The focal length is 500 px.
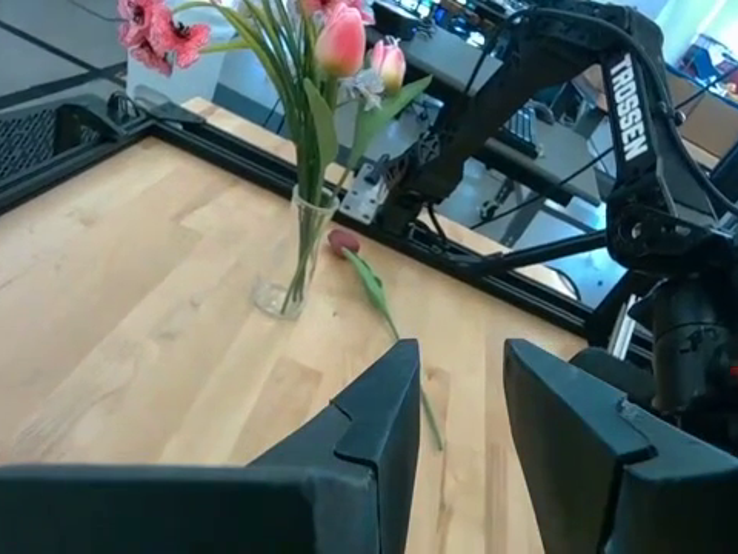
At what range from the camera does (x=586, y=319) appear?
792 millimetres

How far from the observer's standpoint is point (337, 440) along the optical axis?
6.4 centimetres

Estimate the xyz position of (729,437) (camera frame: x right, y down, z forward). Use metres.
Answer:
(0.188, 0.084, 0.241)

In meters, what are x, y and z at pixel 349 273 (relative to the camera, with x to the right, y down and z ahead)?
(-0.024, -0.005, 0.663)

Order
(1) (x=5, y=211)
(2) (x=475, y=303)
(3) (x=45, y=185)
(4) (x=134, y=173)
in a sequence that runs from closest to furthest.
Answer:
1. (1) (x=5, y=211)
2. (3) (x=45, y=185)
3. (4) (x=134, y=173)
4. (2) (x=475, y=303)

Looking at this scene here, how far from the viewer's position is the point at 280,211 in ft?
2.343

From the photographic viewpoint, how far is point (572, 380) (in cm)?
7.9

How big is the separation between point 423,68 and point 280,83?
0.844 meters

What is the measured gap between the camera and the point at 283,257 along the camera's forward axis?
0.637m

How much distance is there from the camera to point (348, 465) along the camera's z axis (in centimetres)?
5.7

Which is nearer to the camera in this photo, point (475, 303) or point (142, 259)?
point (142, 259)

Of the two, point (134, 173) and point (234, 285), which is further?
point (134, 173)

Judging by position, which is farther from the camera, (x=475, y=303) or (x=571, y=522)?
(x=475, y=303)

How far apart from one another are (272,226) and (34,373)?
331mm

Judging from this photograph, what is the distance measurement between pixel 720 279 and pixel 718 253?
17 millimetres

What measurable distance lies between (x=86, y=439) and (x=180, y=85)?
2369 millimetres

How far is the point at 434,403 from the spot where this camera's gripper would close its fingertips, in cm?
45.1

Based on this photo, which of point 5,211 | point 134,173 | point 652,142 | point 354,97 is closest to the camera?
point 652,142

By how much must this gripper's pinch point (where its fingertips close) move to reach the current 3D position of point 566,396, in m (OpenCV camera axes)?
(0.010, -0.002, -0.034)

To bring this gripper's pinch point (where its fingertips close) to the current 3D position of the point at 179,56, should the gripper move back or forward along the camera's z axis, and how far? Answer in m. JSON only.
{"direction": "forward", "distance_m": 0.197}

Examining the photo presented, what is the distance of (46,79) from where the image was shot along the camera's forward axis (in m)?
2.422

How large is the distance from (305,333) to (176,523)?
0.518m

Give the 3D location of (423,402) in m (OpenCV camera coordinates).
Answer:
(0.060, 0.136, 0.537)

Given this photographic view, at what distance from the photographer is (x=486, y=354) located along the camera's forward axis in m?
0.645

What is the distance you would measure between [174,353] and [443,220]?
55.0 cm

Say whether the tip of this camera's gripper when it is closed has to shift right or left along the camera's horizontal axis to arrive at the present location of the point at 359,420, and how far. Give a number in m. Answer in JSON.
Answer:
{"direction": "left", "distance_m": 0.022}

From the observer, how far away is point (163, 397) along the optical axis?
43.0 cm
